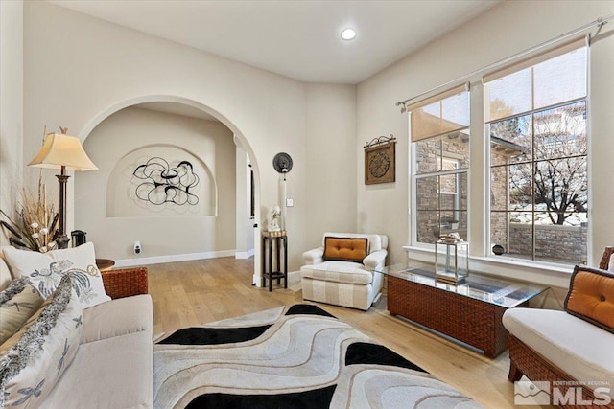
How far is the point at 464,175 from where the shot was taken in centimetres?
284

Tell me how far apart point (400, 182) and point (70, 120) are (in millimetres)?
3651

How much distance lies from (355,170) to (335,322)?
2.38 m

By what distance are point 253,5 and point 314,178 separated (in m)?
2.25

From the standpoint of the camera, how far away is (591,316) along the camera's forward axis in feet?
4.99

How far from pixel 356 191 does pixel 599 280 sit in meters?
2.87

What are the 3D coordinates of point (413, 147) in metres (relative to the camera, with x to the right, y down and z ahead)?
(1.35, -0.71, 3.36)

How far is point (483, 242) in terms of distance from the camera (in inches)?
104

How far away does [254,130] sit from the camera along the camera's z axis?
3656 mm

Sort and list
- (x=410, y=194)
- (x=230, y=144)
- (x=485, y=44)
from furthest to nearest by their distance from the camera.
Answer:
(x=230, y=144), (x=410, y=194), (x=485, y=44)

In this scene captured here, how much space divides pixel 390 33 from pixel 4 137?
3568 mm

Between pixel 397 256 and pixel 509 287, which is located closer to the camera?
pixel 509 287

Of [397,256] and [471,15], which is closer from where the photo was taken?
[471,15]

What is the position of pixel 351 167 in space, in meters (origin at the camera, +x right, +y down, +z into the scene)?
(0.70, -0.59, 4.17)

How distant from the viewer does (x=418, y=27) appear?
2805 mm

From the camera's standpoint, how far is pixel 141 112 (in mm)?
5062

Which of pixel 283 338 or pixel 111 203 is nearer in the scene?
pixel 283 338

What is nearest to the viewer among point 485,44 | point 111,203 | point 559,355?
point 559,355

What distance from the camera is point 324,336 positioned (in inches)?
89.4

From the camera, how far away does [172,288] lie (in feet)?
12.0

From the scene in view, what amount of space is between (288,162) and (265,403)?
2.95m

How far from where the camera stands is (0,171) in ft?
6.39

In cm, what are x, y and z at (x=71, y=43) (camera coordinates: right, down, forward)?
(-229, -157, 259)
